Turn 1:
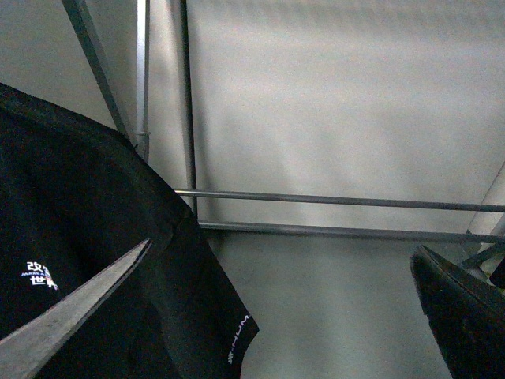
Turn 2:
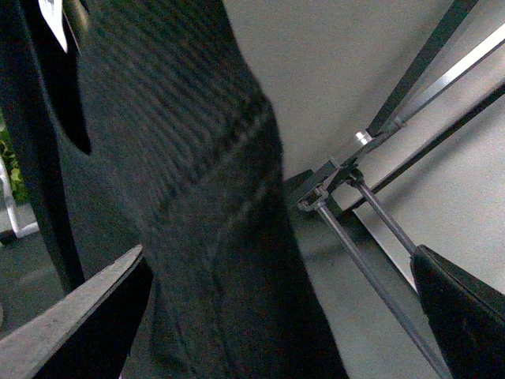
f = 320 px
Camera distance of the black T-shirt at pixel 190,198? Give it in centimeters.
6
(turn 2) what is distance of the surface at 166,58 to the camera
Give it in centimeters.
6
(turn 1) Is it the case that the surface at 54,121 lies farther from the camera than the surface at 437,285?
yep
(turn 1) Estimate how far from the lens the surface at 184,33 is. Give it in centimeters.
106
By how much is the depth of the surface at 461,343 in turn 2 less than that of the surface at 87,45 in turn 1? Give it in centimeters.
56
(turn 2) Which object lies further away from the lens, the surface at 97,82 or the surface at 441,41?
surface at 441,41
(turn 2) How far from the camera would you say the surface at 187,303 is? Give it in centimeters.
7
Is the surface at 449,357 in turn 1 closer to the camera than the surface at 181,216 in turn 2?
nope
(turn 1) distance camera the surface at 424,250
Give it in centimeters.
9
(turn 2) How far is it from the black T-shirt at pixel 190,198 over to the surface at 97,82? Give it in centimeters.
3
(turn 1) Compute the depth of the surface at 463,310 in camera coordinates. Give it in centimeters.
8
